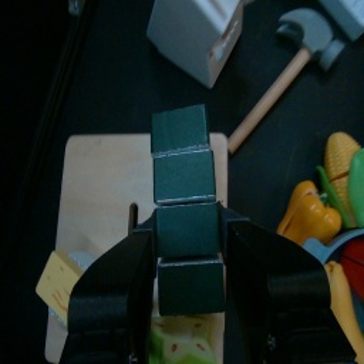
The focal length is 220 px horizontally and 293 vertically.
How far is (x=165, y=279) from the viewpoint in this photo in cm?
11.9

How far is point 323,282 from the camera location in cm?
7.2

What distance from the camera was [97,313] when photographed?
2.73 inches

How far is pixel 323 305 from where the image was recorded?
72 millimetres

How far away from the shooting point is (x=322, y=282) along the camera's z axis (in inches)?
2.83
